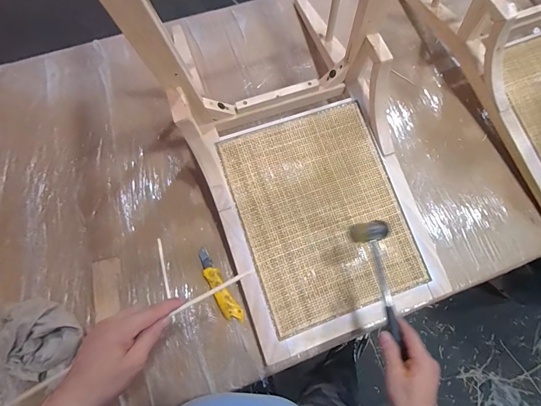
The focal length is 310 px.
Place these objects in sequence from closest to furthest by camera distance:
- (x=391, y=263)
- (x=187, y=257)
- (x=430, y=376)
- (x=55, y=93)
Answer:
(x=430, y=376)
(x=391, y=263)
(x=187, y=257)
(x=55, y=93)

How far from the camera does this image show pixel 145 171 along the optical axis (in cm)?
81.9

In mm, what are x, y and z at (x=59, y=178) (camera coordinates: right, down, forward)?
(-507, -61, 829)

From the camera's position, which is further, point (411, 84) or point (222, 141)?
point (411, 84)

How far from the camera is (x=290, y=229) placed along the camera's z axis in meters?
0.693

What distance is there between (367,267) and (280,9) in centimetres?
81.4

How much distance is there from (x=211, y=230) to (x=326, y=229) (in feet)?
0.877

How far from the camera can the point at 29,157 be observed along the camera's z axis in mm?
847

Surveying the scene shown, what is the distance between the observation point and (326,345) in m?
0.665

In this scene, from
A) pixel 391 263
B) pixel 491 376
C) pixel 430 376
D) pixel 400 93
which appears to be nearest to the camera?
pixel 430 376

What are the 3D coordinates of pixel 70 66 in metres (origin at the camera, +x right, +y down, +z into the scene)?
(-0.551, -0.382, 0.946)

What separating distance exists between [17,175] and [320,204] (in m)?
0.741

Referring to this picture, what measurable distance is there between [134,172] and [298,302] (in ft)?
1.678

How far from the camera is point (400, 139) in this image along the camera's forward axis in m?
0.777

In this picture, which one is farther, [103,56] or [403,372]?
[103,56]

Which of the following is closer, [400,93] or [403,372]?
[403,372]

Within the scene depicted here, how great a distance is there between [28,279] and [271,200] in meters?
0.553

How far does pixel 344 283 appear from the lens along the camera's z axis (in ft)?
2.203

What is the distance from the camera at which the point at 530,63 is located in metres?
0.725

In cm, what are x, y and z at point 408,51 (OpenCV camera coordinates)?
(40.1, -43.7, 87.2)

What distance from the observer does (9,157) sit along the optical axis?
2.788 feet

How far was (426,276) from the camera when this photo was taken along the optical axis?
66.1 cm

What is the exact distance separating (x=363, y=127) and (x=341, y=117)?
59 millimetres
